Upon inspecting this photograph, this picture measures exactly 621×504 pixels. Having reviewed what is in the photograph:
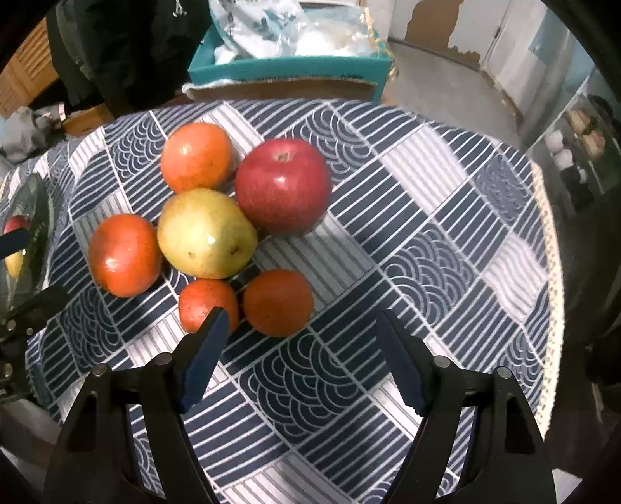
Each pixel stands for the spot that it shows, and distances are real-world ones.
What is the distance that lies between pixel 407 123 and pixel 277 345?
0.24 m

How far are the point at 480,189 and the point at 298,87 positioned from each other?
0.33 m

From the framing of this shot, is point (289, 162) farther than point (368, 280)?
No

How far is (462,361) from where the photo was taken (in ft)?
0.51

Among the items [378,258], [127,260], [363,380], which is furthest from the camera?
[378,258]

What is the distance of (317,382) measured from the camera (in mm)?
158

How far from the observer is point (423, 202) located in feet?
0.64

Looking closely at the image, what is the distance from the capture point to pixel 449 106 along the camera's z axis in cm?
75.8

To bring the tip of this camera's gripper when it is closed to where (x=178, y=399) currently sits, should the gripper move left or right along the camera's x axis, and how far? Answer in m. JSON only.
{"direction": "left", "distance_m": 0.039}

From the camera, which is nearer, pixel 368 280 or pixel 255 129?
pixel 368 280

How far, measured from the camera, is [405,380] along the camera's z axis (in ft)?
0.22

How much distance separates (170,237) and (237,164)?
0.10m

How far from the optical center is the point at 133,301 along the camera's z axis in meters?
0.17

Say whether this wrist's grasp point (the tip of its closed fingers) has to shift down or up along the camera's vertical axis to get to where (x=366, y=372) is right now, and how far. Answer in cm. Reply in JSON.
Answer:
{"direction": "down", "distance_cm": 5.6}

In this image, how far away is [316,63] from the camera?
0.968 ft

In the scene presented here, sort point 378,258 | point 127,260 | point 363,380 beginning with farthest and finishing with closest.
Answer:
point 378,258 > point 363,380 > point 127,260

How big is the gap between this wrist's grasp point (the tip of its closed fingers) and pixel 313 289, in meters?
0.05

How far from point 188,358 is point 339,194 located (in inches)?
6.74

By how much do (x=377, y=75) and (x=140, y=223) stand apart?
0.41 m

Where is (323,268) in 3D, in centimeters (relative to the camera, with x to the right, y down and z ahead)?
(1.8, 1.4, 18.6)

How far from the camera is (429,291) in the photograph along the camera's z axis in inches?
6.92

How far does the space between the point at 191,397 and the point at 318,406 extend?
12.1 centimetres

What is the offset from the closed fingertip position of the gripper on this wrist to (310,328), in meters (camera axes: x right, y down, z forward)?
(0.007, 0.022, 0.043)

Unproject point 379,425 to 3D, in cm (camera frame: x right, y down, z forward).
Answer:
(6.2, 13.6, 14.2)

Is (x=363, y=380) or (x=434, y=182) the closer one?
(x=363, y=380)

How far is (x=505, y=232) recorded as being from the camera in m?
0.18

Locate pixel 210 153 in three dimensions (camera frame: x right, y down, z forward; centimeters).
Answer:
(-6.7, -7.2, 15.8)
